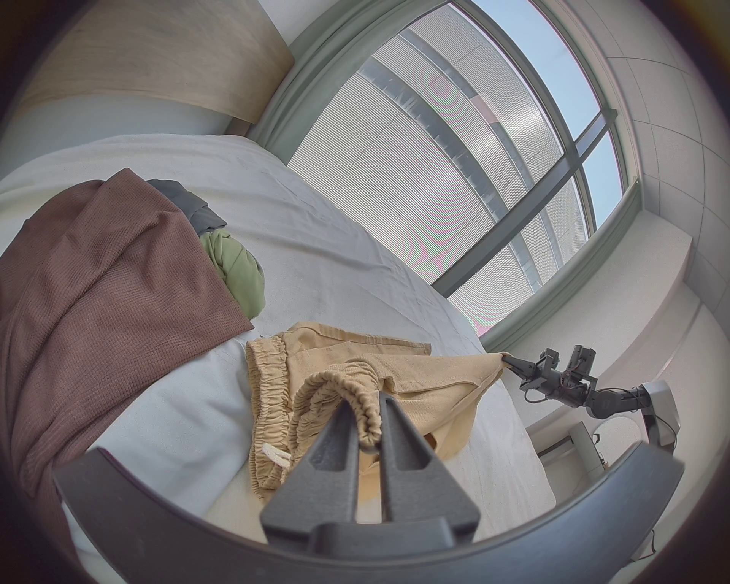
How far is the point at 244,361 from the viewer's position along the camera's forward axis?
0.157 metres

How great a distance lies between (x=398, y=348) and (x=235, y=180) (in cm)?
57.3

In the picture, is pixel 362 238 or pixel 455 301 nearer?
pixel 362 238

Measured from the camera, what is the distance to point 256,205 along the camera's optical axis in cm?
40.3

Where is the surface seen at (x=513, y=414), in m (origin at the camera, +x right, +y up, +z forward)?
(0.764, -0.621, 0.753)

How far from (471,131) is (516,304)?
147.0 centimetres

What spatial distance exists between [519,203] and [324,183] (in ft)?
4.543

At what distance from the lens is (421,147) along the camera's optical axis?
3.151 feet

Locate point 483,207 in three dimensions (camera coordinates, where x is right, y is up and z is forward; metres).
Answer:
(0.829, 0.592, 1.179)

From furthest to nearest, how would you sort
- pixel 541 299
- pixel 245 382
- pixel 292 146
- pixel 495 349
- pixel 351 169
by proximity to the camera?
pixel 495 349, pixel 541 299, pixel 351 169, pixel 292 146, pixel 245 382

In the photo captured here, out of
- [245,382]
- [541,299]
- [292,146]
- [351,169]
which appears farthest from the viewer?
[541,299]

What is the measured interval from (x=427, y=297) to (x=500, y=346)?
1.323m

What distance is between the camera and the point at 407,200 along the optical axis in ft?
3.728

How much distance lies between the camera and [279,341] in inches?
6.77

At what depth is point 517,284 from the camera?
1428 mm

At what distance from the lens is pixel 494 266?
4.385 feet

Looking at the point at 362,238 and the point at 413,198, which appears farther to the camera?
the point at 413,198

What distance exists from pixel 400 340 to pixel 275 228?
0.371 m

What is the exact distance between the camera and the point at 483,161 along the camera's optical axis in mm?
1005

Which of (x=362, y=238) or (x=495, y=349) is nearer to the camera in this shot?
(x=362, y=238)

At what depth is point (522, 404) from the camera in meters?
1.349

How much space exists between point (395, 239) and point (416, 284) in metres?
0.410

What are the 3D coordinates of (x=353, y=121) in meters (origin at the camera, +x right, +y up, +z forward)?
(-0.058, 0.936, 0.866)
